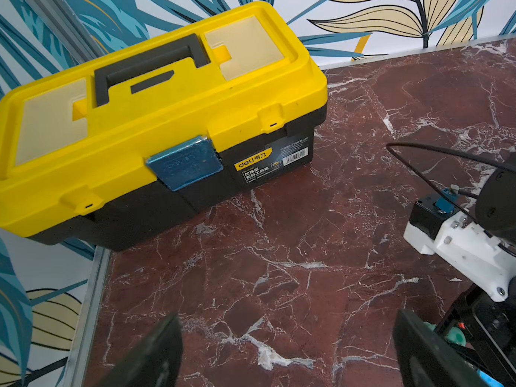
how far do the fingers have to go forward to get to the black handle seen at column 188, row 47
27.5cm.
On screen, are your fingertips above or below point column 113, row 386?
Above.
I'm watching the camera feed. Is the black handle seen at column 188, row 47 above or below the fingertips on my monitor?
Above.
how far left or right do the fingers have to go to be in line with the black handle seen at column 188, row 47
Left: 12.1cm.
